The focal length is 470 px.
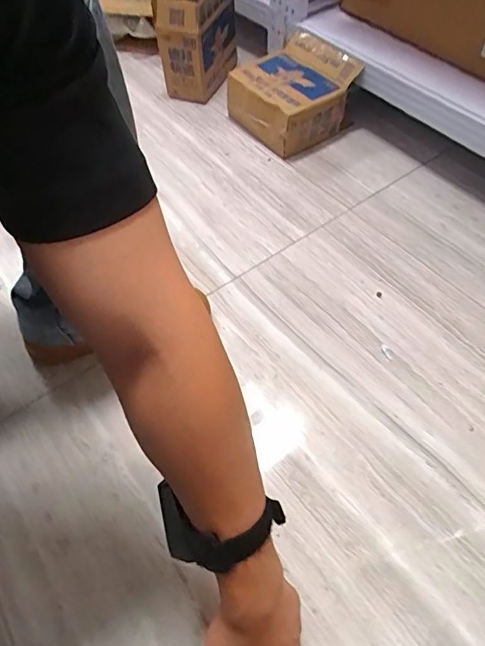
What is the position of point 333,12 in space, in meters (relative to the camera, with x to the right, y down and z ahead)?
(0.194, -0.662, 0.994)

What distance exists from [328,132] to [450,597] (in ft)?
2.685

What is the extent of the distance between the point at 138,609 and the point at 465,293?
0.623 m

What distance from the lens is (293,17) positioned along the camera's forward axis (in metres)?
0.960

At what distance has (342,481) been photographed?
1.850 feet

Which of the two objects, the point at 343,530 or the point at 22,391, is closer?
the point at 343,530

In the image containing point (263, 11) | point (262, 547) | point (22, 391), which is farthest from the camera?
point (263, 11)

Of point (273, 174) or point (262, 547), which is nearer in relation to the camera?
point (262, 547)

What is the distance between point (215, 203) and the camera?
850mm

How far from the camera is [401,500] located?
550 mm

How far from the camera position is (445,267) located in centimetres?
76.4

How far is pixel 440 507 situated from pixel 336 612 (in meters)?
0.169

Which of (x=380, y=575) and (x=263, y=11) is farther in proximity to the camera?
(x=263, y=11)

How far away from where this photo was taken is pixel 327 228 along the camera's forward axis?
2.665ft

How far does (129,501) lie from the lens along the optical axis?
0.558 meters

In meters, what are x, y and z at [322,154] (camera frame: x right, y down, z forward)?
(0.161, -0.340, 0.941)

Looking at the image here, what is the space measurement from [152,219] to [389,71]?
788mm

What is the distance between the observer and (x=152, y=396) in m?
0.293

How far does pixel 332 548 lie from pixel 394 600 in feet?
0.257

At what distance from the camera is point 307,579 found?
506 mm

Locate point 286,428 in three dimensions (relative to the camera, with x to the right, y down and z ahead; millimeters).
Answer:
(57, 136, 600)

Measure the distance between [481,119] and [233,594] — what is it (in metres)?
0.794

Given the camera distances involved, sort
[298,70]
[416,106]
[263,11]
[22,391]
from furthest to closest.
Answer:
[263,11] > [298,70] > [416,106] > [22,391]
